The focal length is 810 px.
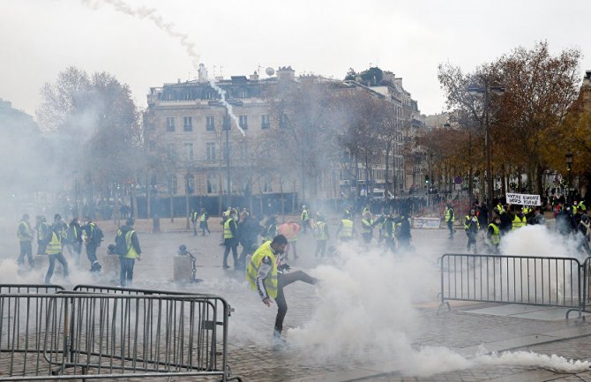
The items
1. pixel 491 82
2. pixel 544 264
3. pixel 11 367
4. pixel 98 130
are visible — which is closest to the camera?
pixel 11 367

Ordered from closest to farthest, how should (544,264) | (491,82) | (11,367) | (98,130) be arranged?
1. (11,367)
2. (544,264)
3. (98,130)
4. (491,82)

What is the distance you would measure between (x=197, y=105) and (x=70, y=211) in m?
28.6

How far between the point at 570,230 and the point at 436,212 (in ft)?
125

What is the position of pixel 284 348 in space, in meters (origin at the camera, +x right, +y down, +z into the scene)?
(-0.14, 2.02, 10.45)

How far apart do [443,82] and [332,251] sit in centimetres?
3739

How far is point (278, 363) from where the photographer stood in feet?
31.5

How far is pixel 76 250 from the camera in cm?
2538

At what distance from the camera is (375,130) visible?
7081 centimetres

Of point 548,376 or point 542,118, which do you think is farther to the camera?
point 542,118

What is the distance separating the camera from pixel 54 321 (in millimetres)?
8305

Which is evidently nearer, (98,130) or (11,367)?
(11,367)

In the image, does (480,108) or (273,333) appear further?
(480,108)

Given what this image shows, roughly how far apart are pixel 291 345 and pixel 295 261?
14.5 m

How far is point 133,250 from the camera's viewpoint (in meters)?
17.2

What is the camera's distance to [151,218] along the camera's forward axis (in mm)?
68312

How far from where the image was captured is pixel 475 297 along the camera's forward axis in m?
14.2

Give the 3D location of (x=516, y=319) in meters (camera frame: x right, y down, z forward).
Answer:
(3.42, 1.99, 12.57)

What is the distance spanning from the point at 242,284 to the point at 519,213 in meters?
8.57

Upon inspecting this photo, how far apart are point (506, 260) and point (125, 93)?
1572 inches

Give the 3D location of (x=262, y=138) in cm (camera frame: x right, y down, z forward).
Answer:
(-272, -435, 6669)

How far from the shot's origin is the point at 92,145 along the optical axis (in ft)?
154

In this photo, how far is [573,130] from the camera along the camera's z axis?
179ft
